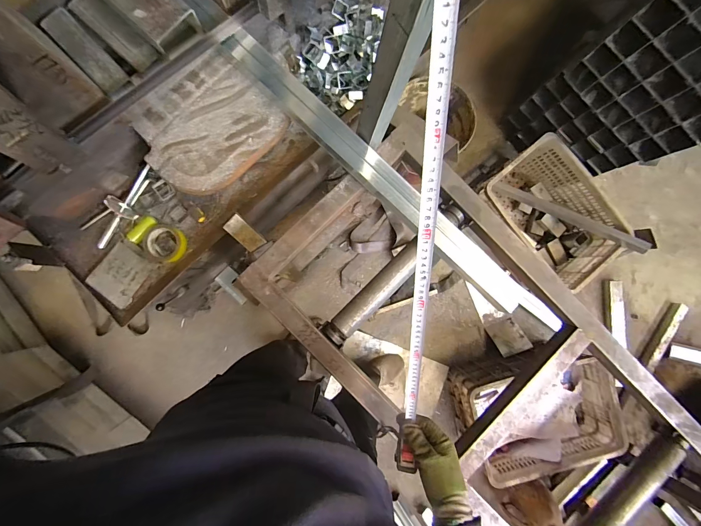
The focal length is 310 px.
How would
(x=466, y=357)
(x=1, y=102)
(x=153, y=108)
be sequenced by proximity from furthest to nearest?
(x=466, y=357), (x=153, y=108), (x=1, y=102)

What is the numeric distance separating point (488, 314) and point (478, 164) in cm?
68.0

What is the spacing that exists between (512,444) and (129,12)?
70.29 inches

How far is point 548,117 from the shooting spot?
1192 millimetres

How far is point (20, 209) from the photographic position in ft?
1.932

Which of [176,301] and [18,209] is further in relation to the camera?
[176,301]

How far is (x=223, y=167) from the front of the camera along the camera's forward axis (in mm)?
718

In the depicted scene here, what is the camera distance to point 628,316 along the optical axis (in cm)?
147.8

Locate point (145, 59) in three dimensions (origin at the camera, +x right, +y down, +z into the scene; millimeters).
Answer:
(-441, -437, 678)

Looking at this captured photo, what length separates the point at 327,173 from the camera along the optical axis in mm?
1315

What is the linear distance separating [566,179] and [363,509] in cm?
143.2

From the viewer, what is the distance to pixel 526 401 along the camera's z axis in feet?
2.422

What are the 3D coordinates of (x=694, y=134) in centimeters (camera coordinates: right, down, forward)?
(94.0, -35.1, 86.1)

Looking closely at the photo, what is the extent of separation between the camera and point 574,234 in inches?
52.88

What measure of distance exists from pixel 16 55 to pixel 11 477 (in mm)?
639

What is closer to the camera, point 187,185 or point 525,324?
point 187,185

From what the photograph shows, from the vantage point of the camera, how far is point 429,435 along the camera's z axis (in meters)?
0.538

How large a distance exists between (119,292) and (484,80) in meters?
1.634

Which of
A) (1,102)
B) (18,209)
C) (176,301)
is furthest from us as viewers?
(176,301)

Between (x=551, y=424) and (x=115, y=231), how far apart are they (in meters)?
1.712

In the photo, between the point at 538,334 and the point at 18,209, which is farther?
the point at 538,334

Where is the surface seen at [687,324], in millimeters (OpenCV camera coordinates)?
(1620, 295, 1516)

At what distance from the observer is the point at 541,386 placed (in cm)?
74.3
